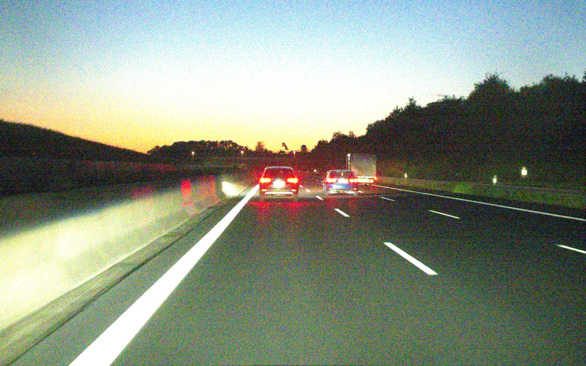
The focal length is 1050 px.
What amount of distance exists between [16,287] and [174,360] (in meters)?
2.71

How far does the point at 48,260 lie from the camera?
11924 mm

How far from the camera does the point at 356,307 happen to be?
11481 mm

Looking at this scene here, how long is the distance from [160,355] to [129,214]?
985 cm

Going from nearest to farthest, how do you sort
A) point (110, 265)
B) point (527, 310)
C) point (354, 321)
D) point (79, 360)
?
1. point (79, 360)
2. point (354, 321)
3. point (527, 310)
4. point (110, 265)

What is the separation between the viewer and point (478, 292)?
43.3 ft

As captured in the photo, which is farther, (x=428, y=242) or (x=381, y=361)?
(x=428, y=242)

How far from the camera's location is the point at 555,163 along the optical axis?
231 feet

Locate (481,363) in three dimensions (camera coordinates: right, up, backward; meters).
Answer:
(1.51, -1.45, -8.27)

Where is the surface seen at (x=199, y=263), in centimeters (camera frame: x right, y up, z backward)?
(-143, -131, -1633)

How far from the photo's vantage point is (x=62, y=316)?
428 inches

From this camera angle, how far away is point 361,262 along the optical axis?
17.0m

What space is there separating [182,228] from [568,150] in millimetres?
53452

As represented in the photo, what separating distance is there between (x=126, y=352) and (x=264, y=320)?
222cm

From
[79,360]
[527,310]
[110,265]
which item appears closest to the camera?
[79,360]

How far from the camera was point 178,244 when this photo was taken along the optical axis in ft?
67.1

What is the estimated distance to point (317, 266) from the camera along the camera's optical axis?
1618 cm

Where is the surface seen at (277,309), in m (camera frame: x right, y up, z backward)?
(-0.14, -1.40, -11.34)

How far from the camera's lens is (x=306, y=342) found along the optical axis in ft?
30.1

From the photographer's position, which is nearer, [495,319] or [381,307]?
[495,319]

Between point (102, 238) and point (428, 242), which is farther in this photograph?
point (428, 242)

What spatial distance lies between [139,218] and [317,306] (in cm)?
837

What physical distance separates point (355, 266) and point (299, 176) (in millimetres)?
28184
